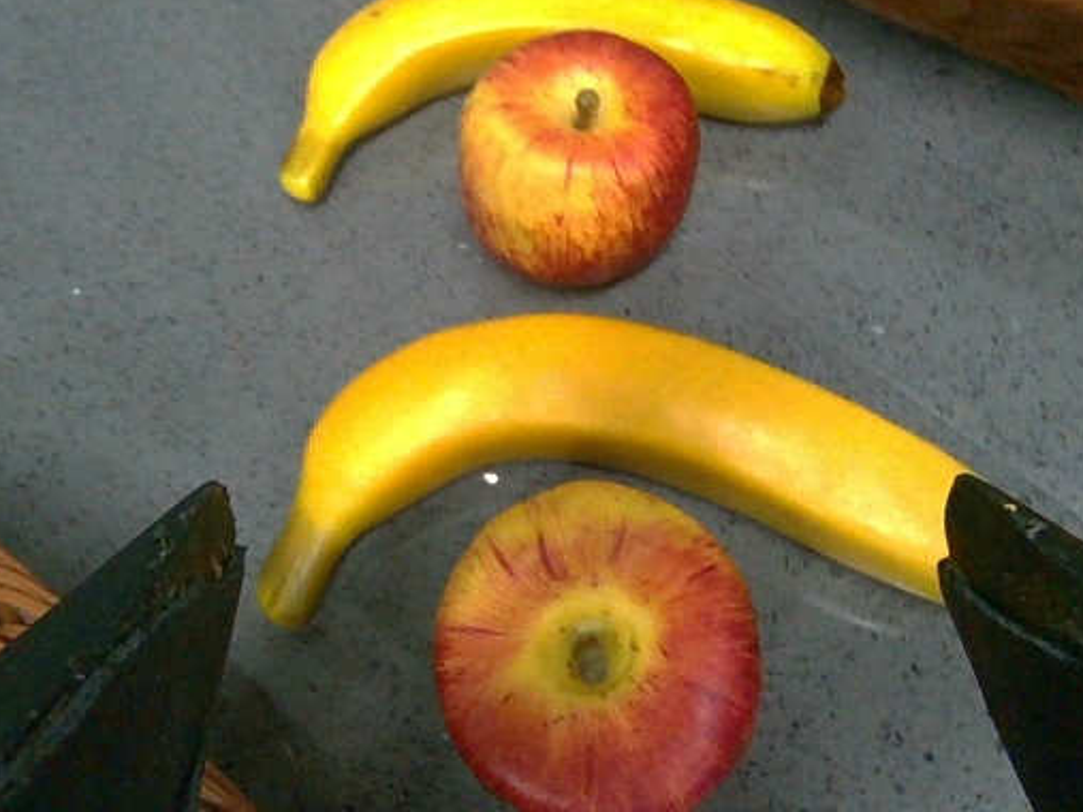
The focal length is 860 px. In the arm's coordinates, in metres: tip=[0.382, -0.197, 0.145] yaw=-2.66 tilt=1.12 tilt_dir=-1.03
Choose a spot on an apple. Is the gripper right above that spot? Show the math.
Apple: at (597, 646)
Spot straight below the gripper: (583, 638)
Offset right in the picture ≈ 0.003 m
Offset up in the picture ≈ -0.001 m
Picture right, in the arm's axes = (cos(yaw), sin(yaw)) = (cos(-2.66), sin(-2.66)) = (-0.886, -0.463)
Picture up, in the arm's axes = (-sin(yaw), cos(yaw)) = (0.463, -0.886)
Move = offset right × picture right + offset up × picture up = 0.003 × (-0.886, -0.463) + (-0.001) × (0.463, -0.886) = (-0.003, -0.001) m
Target = tip + move = (0.382, -0.197) + (-0.003, -0.001) = (0.379, -0.198) m
Distance to move = √((-0.003)² + (-0.001)²) = 0.003 m
Lined up (within 0.02 m)? 0.003 < 0.02, so yes
